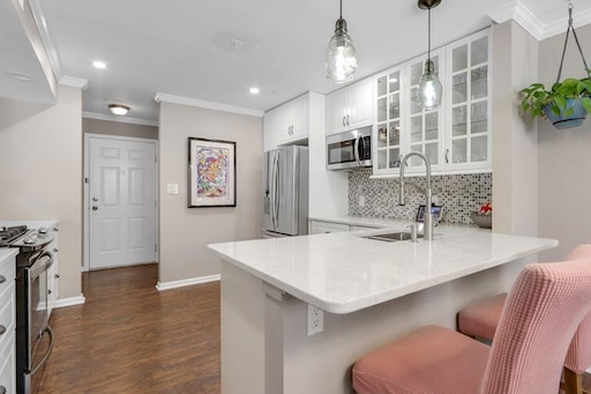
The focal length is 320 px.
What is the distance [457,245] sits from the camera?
156 cm

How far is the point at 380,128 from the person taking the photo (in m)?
3.09

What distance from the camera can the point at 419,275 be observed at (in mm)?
988

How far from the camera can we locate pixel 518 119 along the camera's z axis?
6.87 feet

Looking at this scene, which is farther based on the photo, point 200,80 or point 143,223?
point 143,223

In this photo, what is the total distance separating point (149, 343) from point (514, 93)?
3191mm

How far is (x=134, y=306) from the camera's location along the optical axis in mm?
3395

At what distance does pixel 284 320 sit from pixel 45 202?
3.42 m

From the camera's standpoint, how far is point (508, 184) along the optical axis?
2.04 metres

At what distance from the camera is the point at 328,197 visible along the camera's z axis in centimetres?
385

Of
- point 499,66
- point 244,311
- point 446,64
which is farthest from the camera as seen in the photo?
point 446,64

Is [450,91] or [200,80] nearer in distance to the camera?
[450,91]

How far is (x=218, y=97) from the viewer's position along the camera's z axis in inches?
159

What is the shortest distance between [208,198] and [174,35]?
220 cm

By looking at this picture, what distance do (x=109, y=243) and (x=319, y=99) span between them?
390 cm

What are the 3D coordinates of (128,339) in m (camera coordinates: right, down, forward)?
(-1.32, 1.13, 2.63)

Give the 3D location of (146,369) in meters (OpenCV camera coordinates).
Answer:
(-0.98, 1.14, 2.18)

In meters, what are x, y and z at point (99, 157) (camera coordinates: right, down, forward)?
(-2.94, -0.59, 5.02)

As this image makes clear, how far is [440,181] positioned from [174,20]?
253cm

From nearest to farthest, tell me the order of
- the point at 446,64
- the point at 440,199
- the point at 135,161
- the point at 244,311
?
the point at 244,311 → the point at 446,64 → the point at 440,199 → the point at 135,161

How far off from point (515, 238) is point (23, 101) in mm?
4327

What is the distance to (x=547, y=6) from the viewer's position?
1.98 meters

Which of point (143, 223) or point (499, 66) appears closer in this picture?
point (499, 66)
